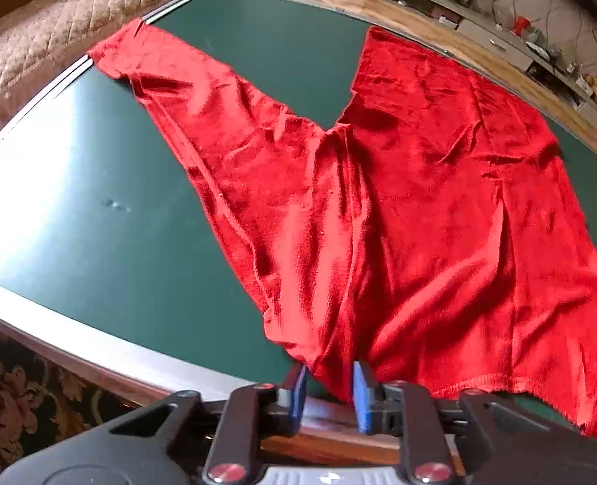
[request] How much more depth does the red trousers at pixel (403, 203) have than the green table at pixel (91, 222)?
1. 5.9cm
2. 20.0cm
3. 10.8cm
[reply] 1. 5.9cm
[request] Checking: how far is the spot at (411, 316) from my camera right now?
1. 19.6cm
2. 13.4cm
3. 9.2cm
[reply] 1. 19.6cm
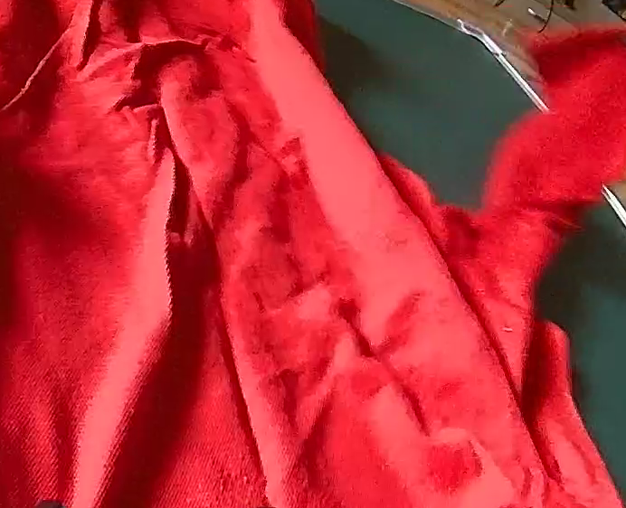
[request] Checking: how far is the spot at (51, 11) from my camera right now?
1. 61.4cm
2. 124.0cm
3. 250.3cm
4. 30.4cm
[reply] 4. 30.4cm
